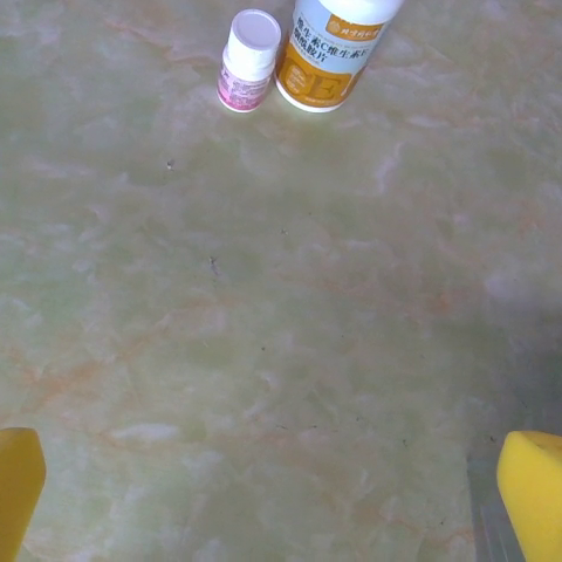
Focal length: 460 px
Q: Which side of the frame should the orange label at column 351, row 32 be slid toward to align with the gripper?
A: Left.
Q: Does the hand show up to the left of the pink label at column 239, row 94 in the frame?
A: No.
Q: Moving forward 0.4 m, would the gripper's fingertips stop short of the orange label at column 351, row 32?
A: No.
